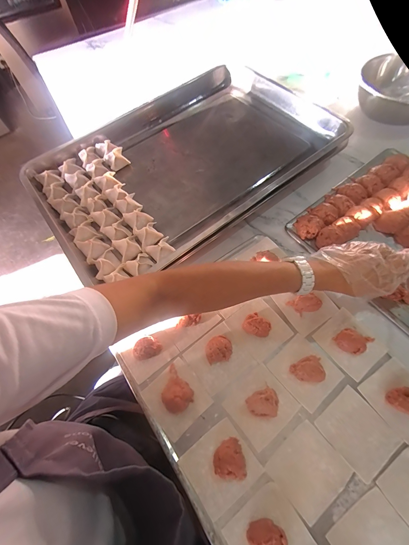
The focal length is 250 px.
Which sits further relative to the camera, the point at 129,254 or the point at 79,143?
the point at 79,143

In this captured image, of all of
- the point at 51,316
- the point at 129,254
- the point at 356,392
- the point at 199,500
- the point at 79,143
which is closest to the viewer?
the point at 51,316

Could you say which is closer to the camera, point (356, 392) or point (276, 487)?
point (276, 487)

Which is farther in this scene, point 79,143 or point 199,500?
point 79,143

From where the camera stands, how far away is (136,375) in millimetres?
378

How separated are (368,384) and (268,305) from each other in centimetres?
17.3

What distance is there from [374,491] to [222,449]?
0.187m

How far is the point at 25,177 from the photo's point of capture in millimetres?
513

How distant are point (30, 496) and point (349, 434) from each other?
35.3cm

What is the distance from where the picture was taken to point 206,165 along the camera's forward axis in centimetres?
54.7

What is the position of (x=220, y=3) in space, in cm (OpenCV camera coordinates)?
(5.7, -97.6, 90.4)

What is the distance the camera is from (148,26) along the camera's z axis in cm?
94.9

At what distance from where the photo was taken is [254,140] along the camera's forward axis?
55.5 cm

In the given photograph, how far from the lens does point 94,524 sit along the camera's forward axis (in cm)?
21.1

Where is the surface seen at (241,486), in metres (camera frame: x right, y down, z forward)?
(0.046, 0.267, 0.311)

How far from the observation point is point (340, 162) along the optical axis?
1.781 ft

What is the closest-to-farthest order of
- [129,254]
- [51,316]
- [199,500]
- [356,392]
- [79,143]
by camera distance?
1. [51,316]
2. [199,500]
3. [356,392]
4. [129,254]
5. [79,143]

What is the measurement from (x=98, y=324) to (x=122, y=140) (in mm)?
528

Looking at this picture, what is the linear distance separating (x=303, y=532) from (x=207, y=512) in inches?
4.42

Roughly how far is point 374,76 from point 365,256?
0.536 meters

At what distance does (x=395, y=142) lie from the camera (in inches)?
22.12

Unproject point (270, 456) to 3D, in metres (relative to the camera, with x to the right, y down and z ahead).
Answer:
(0.085, 0.239, 0.324)

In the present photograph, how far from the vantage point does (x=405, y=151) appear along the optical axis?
0.548 m
